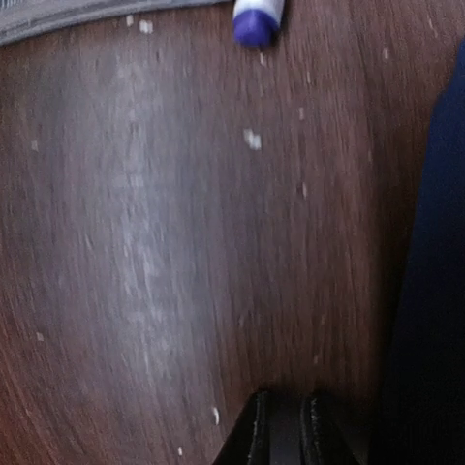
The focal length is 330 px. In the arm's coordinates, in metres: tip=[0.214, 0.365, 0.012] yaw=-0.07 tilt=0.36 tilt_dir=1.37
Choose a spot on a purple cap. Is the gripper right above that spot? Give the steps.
Purple cap: pixel (254, 26)
Spot straight below the gripper: (284, 403)
Error right in the picture ≈ -0.007 m
Error up in the picture ≈ 0.109 m
Picture right, in the arm's axes = (cos(yaw), sin(yaw)) = (cos(-0.07), sin(-0.07)) = (0.998, -0.070)
Picture up, in the arm's axes = (-sin(yaw), cos(yaw)) = (0.070, 0.998)
Move = error right × picture right + error up × picture up = -0.007 × (0.998, -0.070) + 0.109 × (0.070, 0.998) = (0.001, 0.109) m
Goal = tip + move = (0.214, 0.365) + (0.001, 0.109) = (0.215, 0.474) m
Distance to move = √(0.001² + 0.109²) = 0.109 m
Lined up (within 0.02 m)? 0.109 ≥ 0.02, so no
